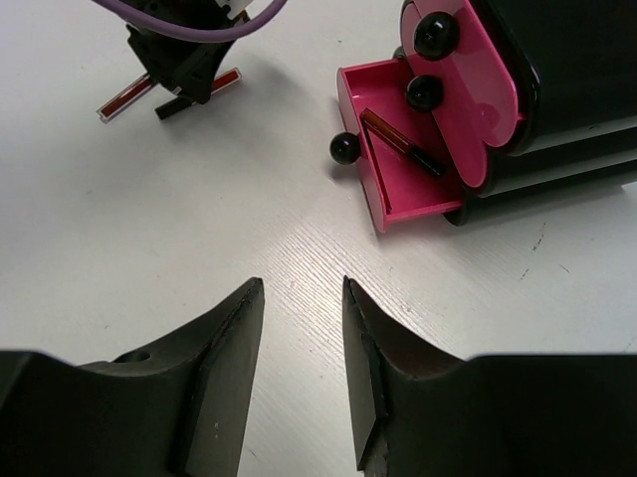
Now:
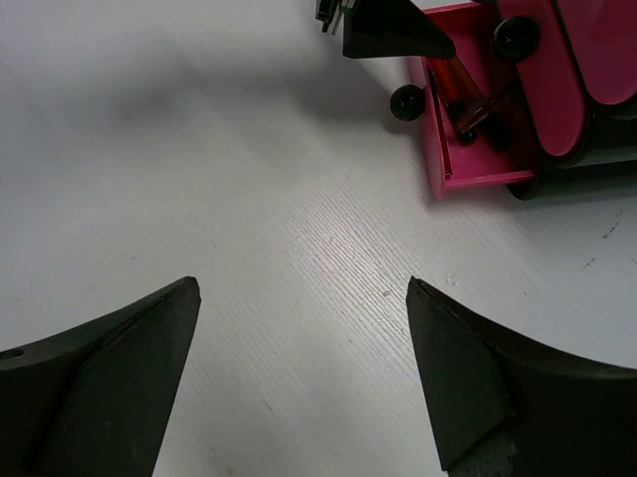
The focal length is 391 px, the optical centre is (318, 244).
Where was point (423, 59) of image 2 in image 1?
[355, 109]
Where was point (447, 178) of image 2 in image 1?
[388, 213]
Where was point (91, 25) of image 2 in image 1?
[43, 110]
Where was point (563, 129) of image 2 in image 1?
[475, 165]
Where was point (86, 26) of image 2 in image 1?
[39, 112]
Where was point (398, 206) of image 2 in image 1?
[349, 245]
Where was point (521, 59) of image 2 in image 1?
[432, 108]
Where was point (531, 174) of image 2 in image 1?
[459, 203]
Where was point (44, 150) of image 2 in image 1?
[6, 233]
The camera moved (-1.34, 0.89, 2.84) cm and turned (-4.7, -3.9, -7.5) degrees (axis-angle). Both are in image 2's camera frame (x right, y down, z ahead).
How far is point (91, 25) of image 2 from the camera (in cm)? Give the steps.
In image 1: (43, 110)
Lens distortion: small
With the camera's turn undone = (43, 110) rotated by (4.7, 3.9, 7.5) degrees = (94, 47)
Disparity in y = 47 − 25 = 22 px
Pixels from centre = 47 − 244 = -197 px
Depth = (focal length × move down − pixels from centre × move ahead) / disparity = (391 × 0.89 − (-197) × 2.84) / 22 = (347.99 − (-559.48)) / 22 = 907.47 / 22 = 41.2 cm
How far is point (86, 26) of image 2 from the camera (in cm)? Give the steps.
In image 1: (39, 112)
Lens distortion: small
With the camera's turn undone = (39, 112) rotated by (4.7, 3.9, 7.5) degrees = (90, 48)
Disparity in y = 48 − 26 = 22 px
Pixels from centre = 48 − 244 = -196 px
Depth = (focal length × move down − pixels from centre × move ahead) / disparity = (391 × 0.89 − (-196) × 2.84) / 22 = (347.99 − (-556.64)) / 22 = 904.63 / 22 = 41.1 cm
